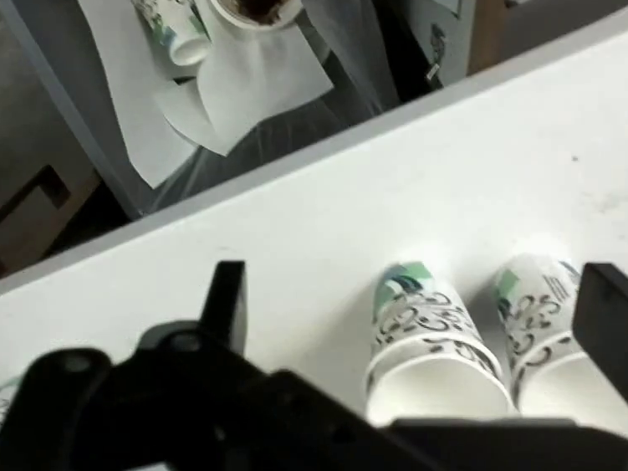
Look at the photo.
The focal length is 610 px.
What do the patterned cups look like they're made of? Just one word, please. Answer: Paper
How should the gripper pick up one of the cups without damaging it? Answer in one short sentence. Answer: Grip it gently around the sides so it doesn't get crushed.
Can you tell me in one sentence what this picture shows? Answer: A black gripper hovers over a white surface with patterned disposable cups lying on it, next to a lined bin holding white paper and another cup.
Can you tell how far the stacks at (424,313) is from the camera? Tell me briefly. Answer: Approximately 40.2 cm.
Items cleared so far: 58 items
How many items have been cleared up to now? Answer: 58 items so far
